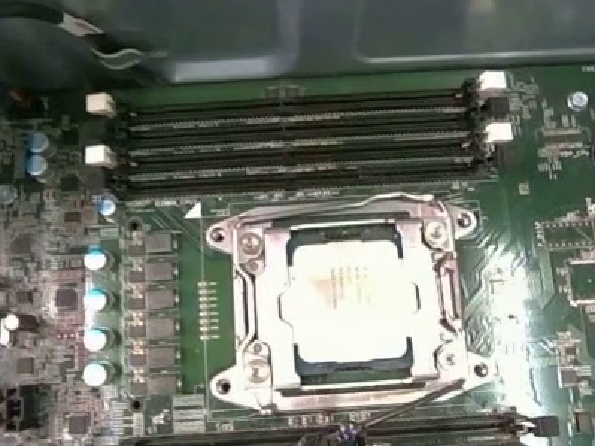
What depth does the camera see the spot at pixel (11, 133) at? Measure in centimeters. Tell me briefly.
Depth: 23.5 cm.
Please report the distance between the lens and the spot at pixel (69, 401). Measure in centimeters. Tell me briefly.
Depth: 21.4 cm.
What's the 3D distance the spot at pixel (281, 319) to the spot at pixel (69, 401)? Measure in centimeters. Answer in a sentence.
My estimate is 8.3 cm.
What's the distance from my viewpoint to the spot at pixel (281, 319)? Measure in centimeters. Answer in a sentence.
It's roughly 21.5 cm from the lens.
From the camera, how far is the spot at pixel (218, 39)? Measure in centimeters. Answer in a sentence.
That's 21.6 cm.
How much distance lies between the spot at pixel (275, 196) and the spot at pixel (334, 136), point to point? Measure in centimeters. Tell me briefly.
Roughly 3.3 cm in a straight line.
